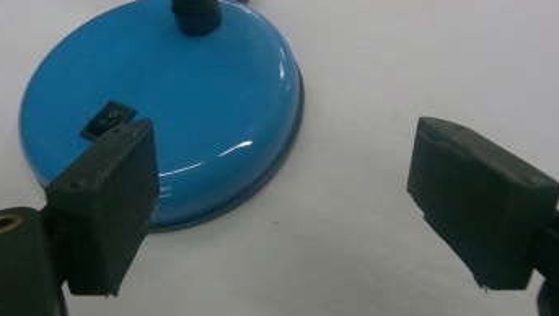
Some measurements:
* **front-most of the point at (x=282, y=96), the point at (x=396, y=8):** point at (x=282, y=96)
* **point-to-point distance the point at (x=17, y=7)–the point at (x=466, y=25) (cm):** 30.1
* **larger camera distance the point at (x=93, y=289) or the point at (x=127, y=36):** point at (x=127, y=36)
